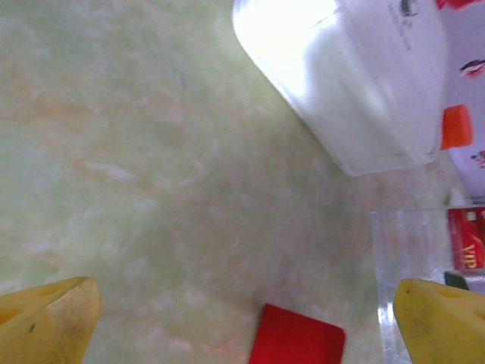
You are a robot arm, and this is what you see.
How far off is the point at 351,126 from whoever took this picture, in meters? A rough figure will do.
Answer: 0.29 m
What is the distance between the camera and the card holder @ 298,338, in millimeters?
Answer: 236 mm
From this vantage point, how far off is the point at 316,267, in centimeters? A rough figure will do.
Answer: 31 cm
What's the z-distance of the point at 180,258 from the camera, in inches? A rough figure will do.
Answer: 8 in
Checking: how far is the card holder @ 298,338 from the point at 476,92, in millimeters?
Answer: 560 mm
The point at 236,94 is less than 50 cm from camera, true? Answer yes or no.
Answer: yes
